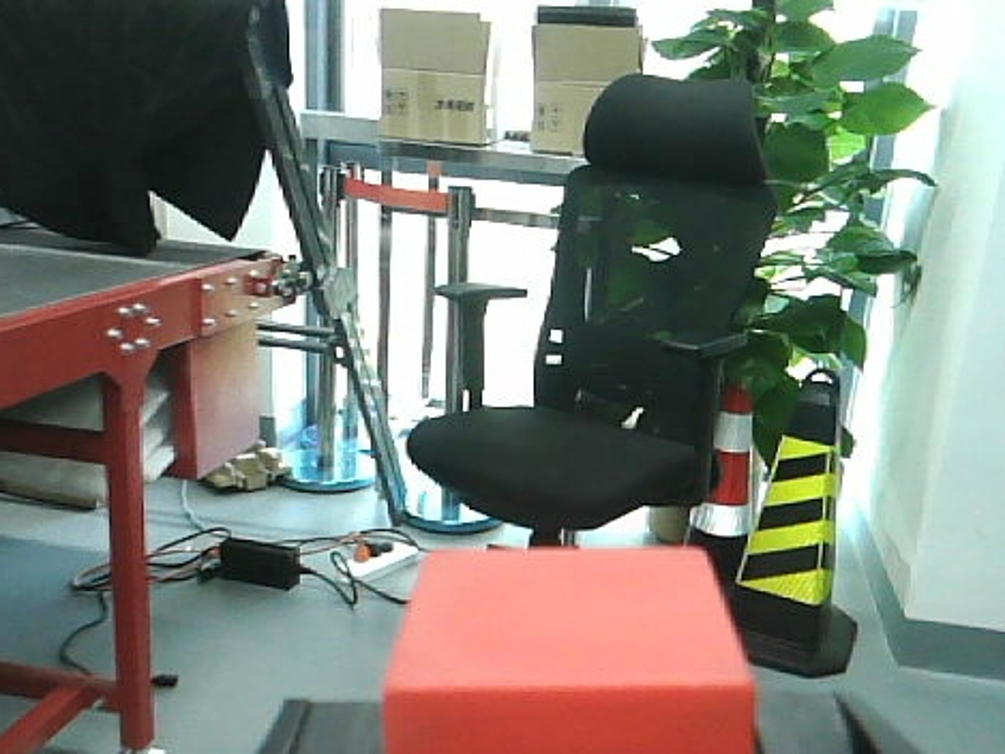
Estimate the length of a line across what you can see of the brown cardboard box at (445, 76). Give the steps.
True span ≈ 26.3 cm
Endpoints: (383, 75), (490, 77)
Span in pixels = √((490 − 383)² + (77 − 75)²) = 107 px
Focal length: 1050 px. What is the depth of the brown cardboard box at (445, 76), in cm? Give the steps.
Depth = focal length × true span / span in pixels = 1050 × 26.3 / 107 = 258.1 cm
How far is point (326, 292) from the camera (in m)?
2.10
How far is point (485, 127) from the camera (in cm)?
264.1
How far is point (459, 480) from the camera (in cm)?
194.9
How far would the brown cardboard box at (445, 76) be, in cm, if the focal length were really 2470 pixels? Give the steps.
Depth = focal length × true span / span in pixels = 2470 × 26.3 / 107 = 607.1 cm
